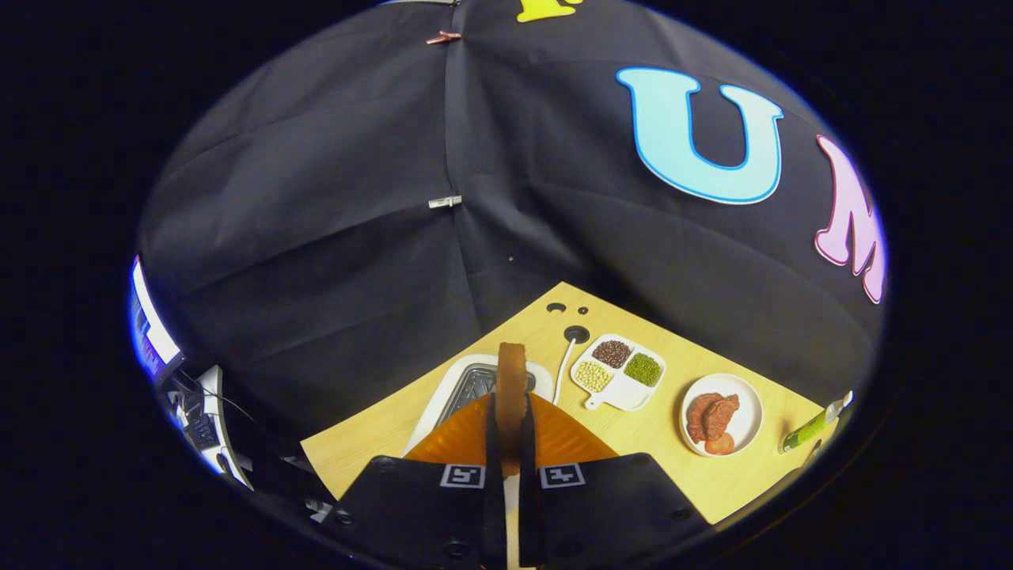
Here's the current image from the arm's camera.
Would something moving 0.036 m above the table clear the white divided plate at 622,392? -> Yes.
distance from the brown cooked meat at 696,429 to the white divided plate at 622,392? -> 0.163 m.
